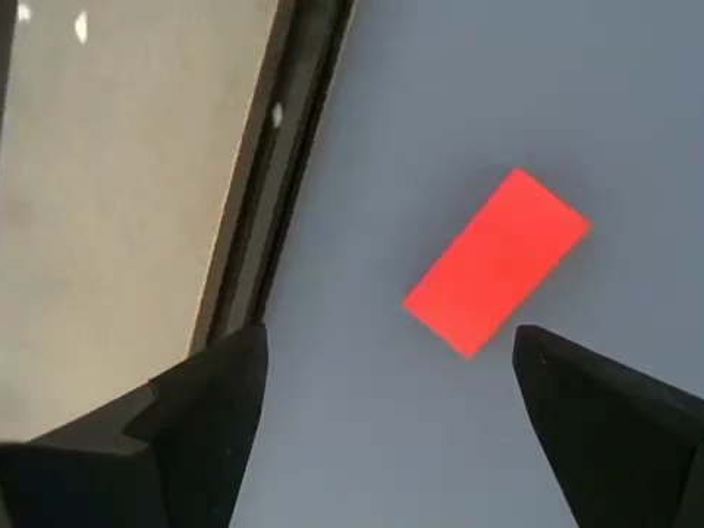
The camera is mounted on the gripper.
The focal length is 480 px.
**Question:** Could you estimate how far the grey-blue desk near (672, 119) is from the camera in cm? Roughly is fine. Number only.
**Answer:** 16

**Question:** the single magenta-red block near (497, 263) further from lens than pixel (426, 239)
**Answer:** no

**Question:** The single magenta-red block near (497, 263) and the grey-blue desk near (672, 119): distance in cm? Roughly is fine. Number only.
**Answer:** 8

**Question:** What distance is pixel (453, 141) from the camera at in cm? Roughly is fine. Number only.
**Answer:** 18

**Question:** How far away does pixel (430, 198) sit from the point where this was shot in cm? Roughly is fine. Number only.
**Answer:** 18

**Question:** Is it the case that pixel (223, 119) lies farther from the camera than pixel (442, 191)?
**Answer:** yes

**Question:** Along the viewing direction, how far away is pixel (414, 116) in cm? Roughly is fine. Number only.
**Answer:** 18

